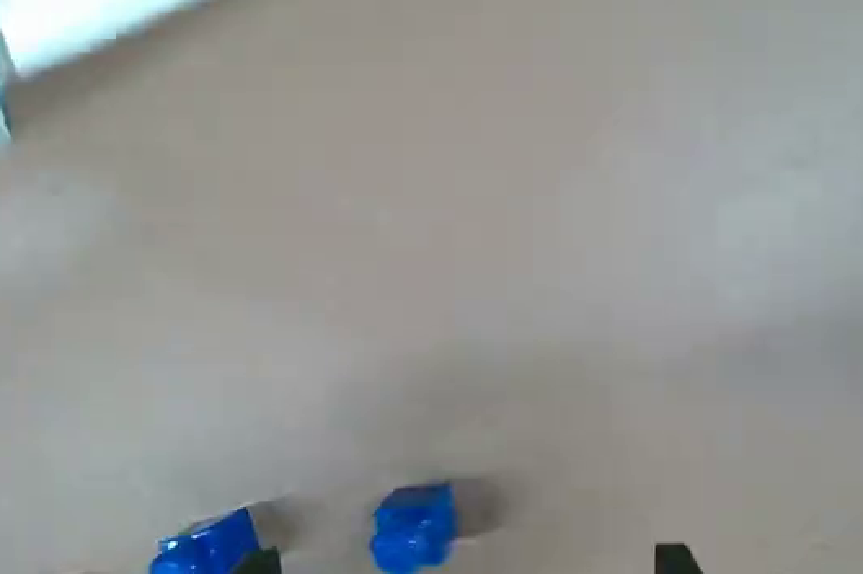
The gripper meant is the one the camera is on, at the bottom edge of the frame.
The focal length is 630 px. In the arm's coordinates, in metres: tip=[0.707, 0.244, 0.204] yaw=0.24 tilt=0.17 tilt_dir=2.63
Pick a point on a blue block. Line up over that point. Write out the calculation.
Blue block: pixel (415, 521)
Spot straight below the gripper: (541, 427)
Gap right in the picture ~ -0.062 m
Gap up in the picture ~ -0.042 m
Picture right, in the arm's axes = (cos(yaw), sin(yaw)) = (cos(0.24), sin(0.24)) = (0.971, 0.238)
Picture up, in the arm's axes = (-sin(yaw), cos(yaw)) = (-0.238, 0.971)
Move = gap right * picture right + gap up * picture up = -0.062 * (0.971, 0.238) + (-0.042) * (-0.238, 0.971) = (-0.050, -0.056) m
Target = tip + move = (0.707, 0.244) + (-0.050, -0.056) = (0.657, 0.188) m
Distance to move = sqrt((-0.050)**2 + (-0.056)**2) = 0.075 m
Lined up already (within 0.02 m)? 0.075 >= 0.02, so no
